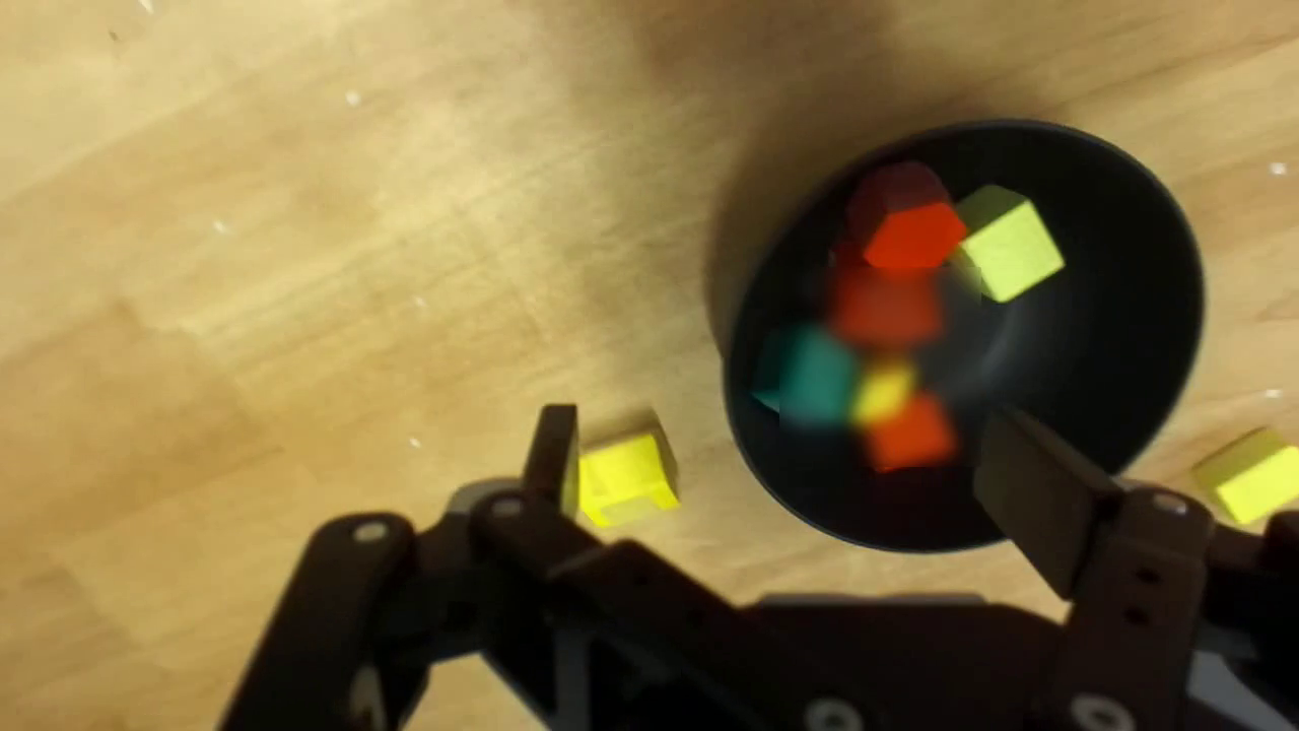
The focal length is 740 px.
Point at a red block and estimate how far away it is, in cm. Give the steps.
Position in the image: (904, 221)
Edges: (851, 247), (949, 196)
Size in pixels = sqrt((949 - 851)**2 + (247 - 196)**2) = 110 px
Physical size ~ 4.0 cm
Distance from the camera = focal length * physical size / size in pixels = 740 * 4.0 / 110 = 26.9 cm
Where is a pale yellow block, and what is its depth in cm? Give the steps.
Position in the image: (1008, 257)
Edges: (956, 268), (1040, 217)
Size in pixels = sqrt((1040 - 956)**2 + (268 - 217)**2) = 98 px
Physical size ~ 3.6 cm
Distance from the camera = focal length * physical size / size in pixels = 740 * 3.6 / 98 = 27.2 cm
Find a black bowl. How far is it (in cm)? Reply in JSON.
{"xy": [1076, 353], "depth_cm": 30.6}
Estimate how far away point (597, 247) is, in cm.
32.2
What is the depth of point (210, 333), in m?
0.342
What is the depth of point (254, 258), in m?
0.326
